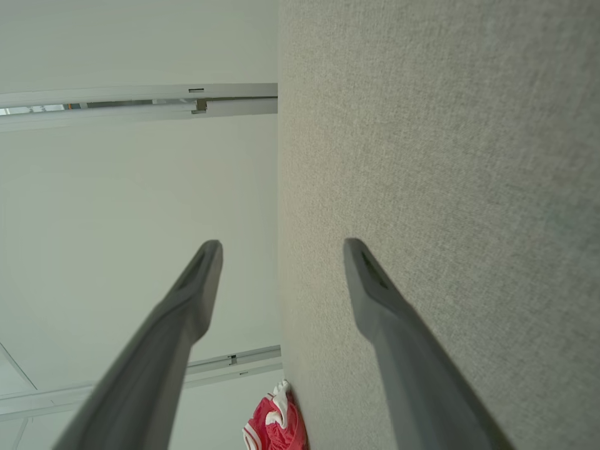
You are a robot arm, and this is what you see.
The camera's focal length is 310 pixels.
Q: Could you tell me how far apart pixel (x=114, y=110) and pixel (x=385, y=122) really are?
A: 0.735 meters
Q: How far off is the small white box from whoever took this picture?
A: not found
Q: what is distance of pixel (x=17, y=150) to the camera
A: 0.665 meters
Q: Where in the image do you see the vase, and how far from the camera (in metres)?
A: not in the image
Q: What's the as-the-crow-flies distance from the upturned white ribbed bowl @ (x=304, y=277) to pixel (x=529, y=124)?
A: not in the image
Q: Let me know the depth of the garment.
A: 0.528 meters
